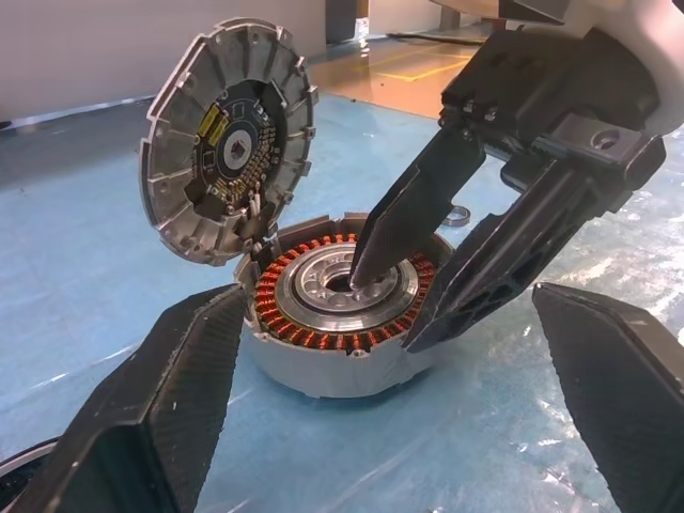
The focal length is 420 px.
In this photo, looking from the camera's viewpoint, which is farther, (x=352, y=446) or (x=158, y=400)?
(x=352, y=446)

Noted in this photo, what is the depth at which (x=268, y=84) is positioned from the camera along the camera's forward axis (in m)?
0.161

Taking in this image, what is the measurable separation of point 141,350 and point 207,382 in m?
0.014

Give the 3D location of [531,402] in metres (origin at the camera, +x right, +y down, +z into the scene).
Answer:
(0.072, 0.053, 0.158)

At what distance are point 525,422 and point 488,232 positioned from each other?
0.076 metres

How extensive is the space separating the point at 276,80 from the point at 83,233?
20.8 centimetres

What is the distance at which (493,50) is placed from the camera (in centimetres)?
13.7

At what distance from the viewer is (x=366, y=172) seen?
0.338 m

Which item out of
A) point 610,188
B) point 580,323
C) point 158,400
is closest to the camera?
point 158,400

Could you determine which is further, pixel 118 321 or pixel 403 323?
pixel 118 321

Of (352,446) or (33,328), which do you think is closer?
(352,446)

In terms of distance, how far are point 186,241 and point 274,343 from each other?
5.1 centimetres

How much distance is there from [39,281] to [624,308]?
0.289m

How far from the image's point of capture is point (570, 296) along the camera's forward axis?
8.9 centimetres

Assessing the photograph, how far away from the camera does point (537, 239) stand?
0.118 metres

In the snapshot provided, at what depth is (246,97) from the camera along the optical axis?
0.157 metres

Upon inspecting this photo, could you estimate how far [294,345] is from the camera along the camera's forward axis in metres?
0.153

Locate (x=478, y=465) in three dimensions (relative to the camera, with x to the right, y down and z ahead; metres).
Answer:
(0.046, 0.069, 0.140)

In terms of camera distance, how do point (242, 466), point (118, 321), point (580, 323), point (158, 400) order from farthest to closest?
point (118, 321)
point (242, 466)
point (580, 323)
point (158, 400)

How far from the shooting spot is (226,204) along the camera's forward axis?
0.569 ft

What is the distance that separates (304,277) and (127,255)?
0.144 metres

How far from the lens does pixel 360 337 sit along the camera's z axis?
0.509 ft

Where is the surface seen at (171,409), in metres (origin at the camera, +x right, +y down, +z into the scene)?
(-0.027, 0.023, 0.065)
